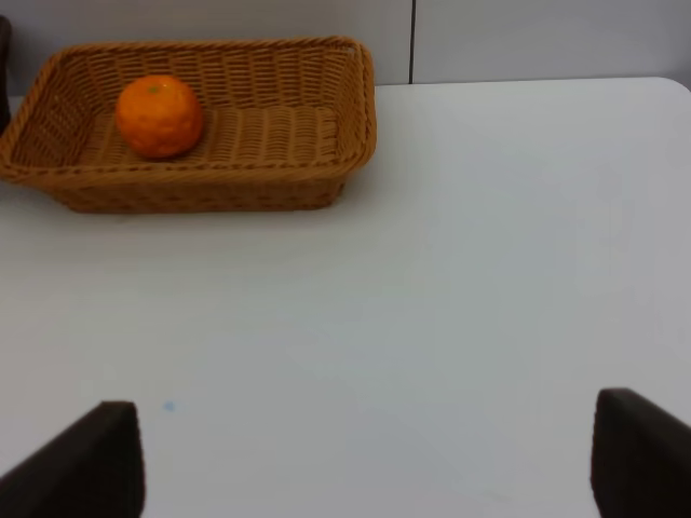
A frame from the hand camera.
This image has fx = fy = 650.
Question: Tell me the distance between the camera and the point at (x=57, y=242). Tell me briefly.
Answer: Estimated at 0.541 m.

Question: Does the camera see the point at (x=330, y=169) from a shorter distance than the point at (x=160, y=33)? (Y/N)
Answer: Y

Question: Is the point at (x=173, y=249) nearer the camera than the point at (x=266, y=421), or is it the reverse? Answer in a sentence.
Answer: The point at (x=266, y=421) is closest.

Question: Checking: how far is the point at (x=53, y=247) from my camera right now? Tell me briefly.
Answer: Somewhere near 0.536 m.

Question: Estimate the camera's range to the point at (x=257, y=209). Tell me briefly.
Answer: Around 0.551 m.

